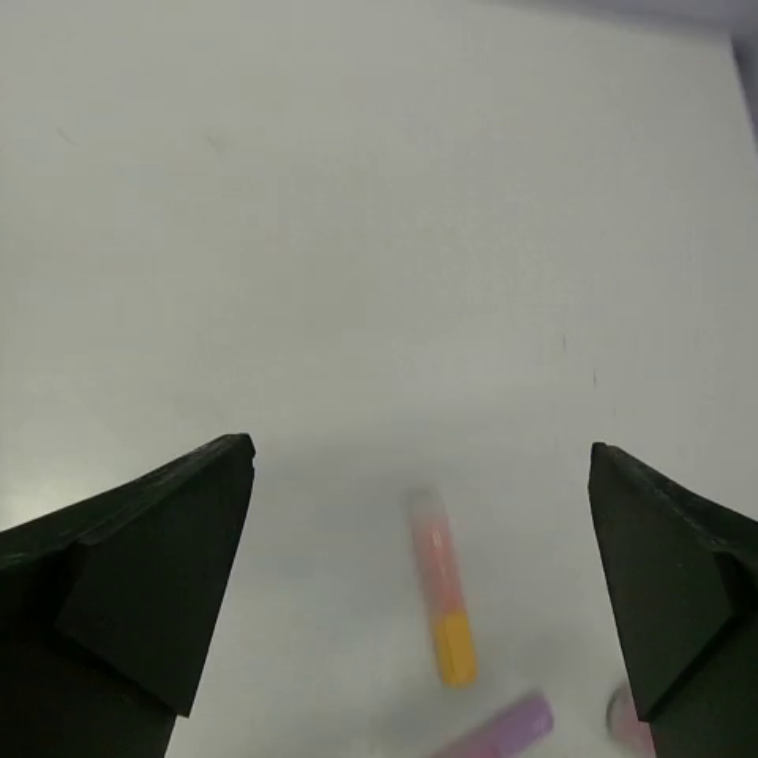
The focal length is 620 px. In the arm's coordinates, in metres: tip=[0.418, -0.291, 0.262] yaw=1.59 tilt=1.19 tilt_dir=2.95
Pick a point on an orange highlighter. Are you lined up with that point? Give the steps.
Orange highlighter: pixel (430, 525)
Going straight down, the gripper lands at: (244, 509)
Error right in the image ~ 0.119 m
Error up in the image ~ -0.006 m
Image right, in the arm's axes = (cos(yaw), sin(yaw)) = (cos(1.59), sin(1.59)) = (-0.019, 1.000)
Image up, in the arm's axes = (-sin(yaw), cos(yaw)) = (-1.000, -0.019)
Move = error right * image right + error up * image up = 0.119 * (-0.019, 1.000) + (-0.006) * (-1.000, -0.019) = (0.004, 0.119) m
Target = tip + move = (0.418, -0.291) + (0.004, 0.119) = (0.422, -0.172) m
Length of the move = sqrt(0.004**2 + 0.119**2) = 0.119 m
Lined up (within 0.02 m)? 0.119 >= 0.02, so no
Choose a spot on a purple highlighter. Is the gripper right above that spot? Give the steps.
Purple highlighter: pixel (525, 722)
Going straight down, the gripper lands at: (244, 509)
Error right in the image ~ 0.187 m
Error up in the image ~ -0.133 m
Image right, in the arm's axes = (cos(yaw), sin(yaw)) = (cos(1.59), sin(1.59)) = (-0.019, 1.000)
Image up, in the arm's axes = (-sin(yaw), cos(yaw)) = (-1.000, -0.019)
Move = error right * image right + error up * image up = 0.187 * (-0.019, 1.000) + (-0.133) * (-1.000, -0.019) = (0.129, 0.190) m
Target = tip + move = (0.418, -0.291) + (0.129, 0.190) = (0.547, -0.101) m
Length of the move = sqrt(0.129**2 + 0.190**2) = 0.230 m
Lined up (within 0.02 m)? 0.230 >= 0.02, so no
